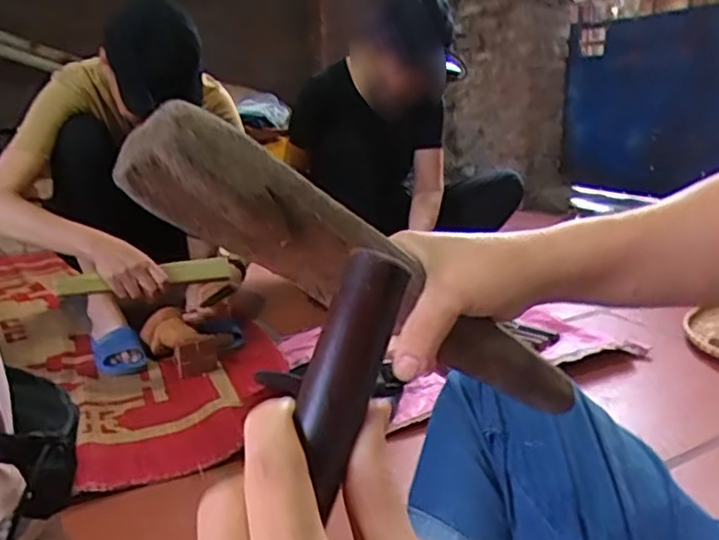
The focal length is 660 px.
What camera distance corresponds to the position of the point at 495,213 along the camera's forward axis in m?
1.661

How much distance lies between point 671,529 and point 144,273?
2.820ft

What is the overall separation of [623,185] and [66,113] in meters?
2.057

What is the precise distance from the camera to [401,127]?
1464 mm

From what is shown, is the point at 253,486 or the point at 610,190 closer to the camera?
the point at 253,486

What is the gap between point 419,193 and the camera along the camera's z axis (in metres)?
1.629

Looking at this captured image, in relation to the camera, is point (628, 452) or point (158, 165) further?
point (628, 452)

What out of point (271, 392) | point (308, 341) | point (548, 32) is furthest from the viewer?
point (548, 32)

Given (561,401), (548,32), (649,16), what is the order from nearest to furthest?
(561,401), (649,16), (548,32)

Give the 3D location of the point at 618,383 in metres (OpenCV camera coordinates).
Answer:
(0.465, 0.204, 1.192)

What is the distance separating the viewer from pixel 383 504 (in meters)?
0.217

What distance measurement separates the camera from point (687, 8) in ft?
7.287

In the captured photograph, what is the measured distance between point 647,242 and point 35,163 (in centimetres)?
112.0

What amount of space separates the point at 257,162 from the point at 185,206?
36 millimetres

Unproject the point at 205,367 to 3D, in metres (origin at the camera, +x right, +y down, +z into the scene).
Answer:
(-0.281, 0.178, 1.211)

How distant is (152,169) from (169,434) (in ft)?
2.798

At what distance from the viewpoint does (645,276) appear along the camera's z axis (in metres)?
0.388

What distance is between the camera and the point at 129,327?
1320 millimetres

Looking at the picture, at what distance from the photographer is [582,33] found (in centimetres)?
256.2

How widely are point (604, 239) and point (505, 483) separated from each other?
232 millimetres

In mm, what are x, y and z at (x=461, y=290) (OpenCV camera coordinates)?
(53, 11, 348)

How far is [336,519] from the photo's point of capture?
0.728ft
